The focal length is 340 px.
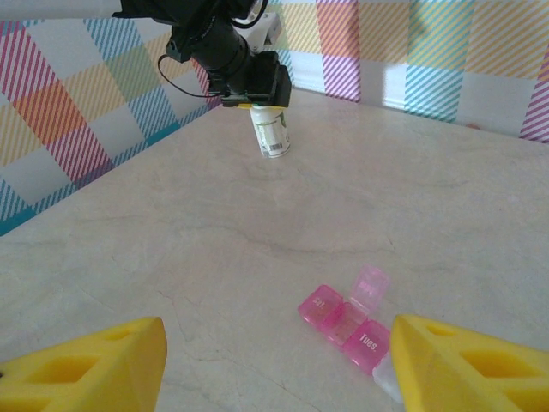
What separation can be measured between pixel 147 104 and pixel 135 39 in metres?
0.13

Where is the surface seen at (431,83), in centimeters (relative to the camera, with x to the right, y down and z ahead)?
(24.7, -18.9, 51.2)

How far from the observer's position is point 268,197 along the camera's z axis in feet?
1.59

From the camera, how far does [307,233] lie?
419 mm

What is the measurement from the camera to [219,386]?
306 millimetres

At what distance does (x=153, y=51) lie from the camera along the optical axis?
691 mm

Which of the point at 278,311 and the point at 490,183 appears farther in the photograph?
the point at 490,183

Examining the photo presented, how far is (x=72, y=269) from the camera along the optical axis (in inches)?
18.32

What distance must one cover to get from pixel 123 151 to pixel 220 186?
322mm

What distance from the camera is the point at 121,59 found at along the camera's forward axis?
2.149ft

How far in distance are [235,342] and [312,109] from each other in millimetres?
465

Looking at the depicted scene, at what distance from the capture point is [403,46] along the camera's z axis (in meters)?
0.51

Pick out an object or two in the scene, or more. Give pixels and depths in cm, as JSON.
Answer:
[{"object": "pink pill box", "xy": [347, 319], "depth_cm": 30.4}]

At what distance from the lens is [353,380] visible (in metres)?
0.28

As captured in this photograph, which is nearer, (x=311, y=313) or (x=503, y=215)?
(x=311, y=313)

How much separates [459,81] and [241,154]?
1.150 feet

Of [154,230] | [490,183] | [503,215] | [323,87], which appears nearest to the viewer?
[503,215]

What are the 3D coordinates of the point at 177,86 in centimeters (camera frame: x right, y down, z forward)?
(-20.8, -27.2, 75.5)
